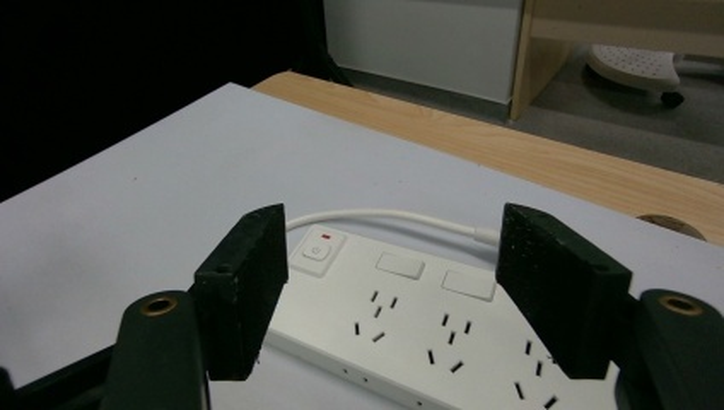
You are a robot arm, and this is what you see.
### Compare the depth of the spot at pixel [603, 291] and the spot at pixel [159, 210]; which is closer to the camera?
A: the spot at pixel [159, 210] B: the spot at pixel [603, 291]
B

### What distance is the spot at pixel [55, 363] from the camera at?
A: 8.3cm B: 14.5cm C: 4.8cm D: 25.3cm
D

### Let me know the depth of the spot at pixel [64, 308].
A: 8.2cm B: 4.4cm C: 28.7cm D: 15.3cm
C

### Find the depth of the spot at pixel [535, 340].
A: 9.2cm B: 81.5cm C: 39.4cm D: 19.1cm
D

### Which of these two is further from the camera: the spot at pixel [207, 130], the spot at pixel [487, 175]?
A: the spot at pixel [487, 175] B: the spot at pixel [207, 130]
B

